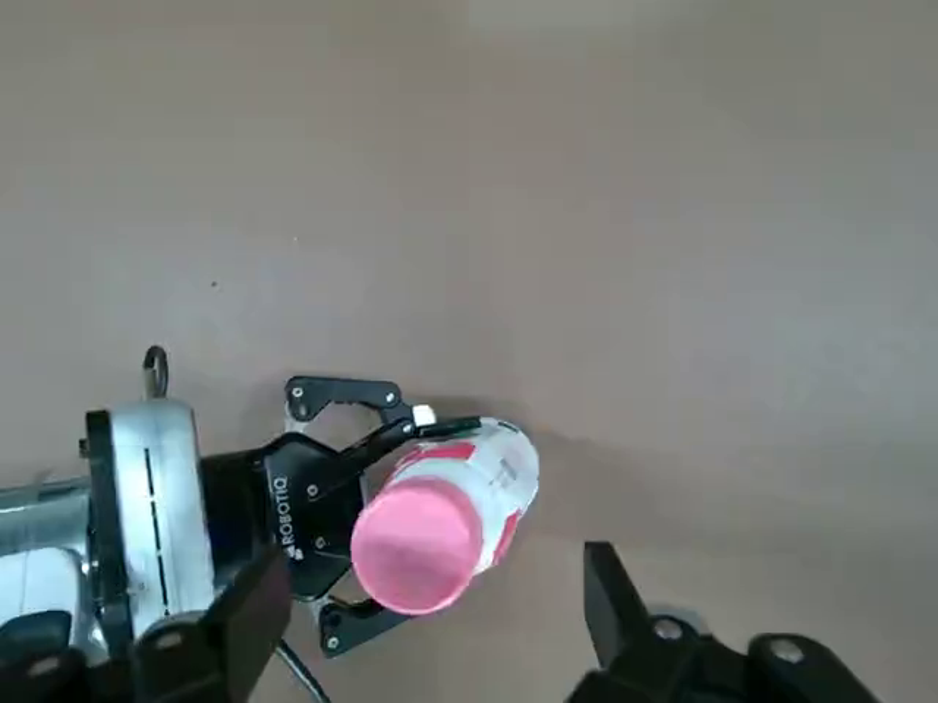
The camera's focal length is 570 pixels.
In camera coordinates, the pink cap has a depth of 18 cm.
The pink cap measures 4 cm across.
